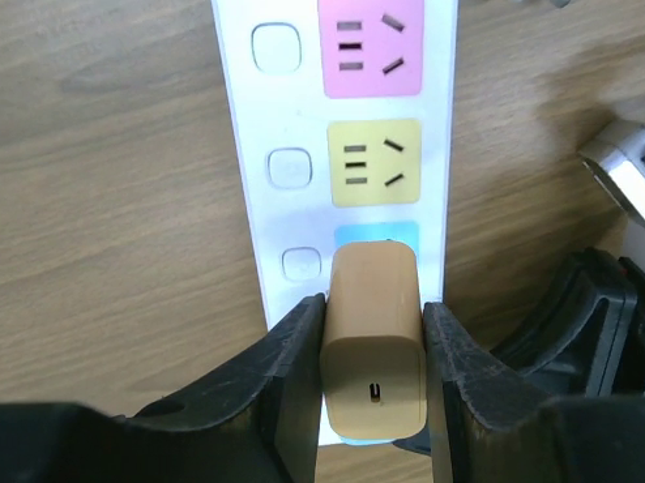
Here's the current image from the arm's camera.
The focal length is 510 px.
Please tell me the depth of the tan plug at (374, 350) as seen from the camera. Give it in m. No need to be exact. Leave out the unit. 0.13
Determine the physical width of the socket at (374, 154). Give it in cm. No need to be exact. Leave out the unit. 3
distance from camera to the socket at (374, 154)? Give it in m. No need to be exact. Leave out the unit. 0.19
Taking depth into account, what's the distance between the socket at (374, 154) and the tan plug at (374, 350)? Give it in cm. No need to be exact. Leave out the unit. 8
